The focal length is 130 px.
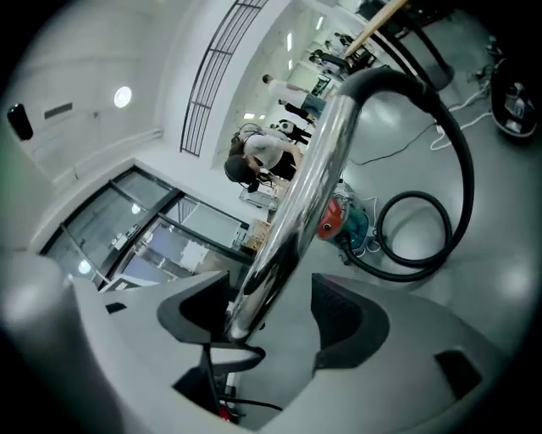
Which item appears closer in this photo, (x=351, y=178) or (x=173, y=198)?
(x=351, y=178)

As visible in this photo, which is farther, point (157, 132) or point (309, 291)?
point (157, 132)

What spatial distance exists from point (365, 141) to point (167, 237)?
3682 millimetres

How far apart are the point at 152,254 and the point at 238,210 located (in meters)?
2.172

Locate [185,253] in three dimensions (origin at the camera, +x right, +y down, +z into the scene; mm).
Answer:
(-1629, 821, 2264)

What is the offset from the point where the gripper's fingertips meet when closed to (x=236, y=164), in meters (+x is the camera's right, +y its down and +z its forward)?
(-0.185, -0.354, 0.669)

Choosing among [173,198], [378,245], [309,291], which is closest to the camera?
[378,245]

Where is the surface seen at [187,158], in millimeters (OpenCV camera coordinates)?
(-2627, -1793, 3667)

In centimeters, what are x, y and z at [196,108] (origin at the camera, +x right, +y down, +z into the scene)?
(-204.5, -300.7, 280.5)

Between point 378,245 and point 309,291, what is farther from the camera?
point 309,291

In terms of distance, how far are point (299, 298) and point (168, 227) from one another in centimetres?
282.1

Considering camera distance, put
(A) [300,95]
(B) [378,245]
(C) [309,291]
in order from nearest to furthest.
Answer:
(B) [378,245] → (C) [309,291] → (A) [300,95]

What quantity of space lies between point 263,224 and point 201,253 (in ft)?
5.099

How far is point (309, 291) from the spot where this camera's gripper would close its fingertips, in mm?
1269

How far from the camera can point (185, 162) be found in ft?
11.442

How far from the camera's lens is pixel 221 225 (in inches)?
125.28

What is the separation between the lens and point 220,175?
392.5 centimetres

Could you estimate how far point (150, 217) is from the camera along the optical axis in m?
2.208

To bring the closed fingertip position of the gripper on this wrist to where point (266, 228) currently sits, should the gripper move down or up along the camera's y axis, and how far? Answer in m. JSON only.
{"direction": "down", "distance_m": 0.338}

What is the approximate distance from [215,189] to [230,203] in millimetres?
602

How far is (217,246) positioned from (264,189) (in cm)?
245.8

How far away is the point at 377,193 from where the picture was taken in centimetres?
84.3

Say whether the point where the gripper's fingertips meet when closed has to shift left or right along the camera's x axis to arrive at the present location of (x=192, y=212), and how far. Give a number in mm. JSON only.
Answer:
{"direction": "left", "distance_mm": 1877}

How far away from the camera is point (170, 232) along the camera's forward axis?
7.730ft

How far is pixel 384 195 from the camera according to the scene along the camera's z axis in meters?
0.768

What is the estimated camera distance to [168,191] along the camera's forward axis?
3096mm

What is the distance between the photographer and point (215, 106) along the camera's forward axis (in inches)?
105.55
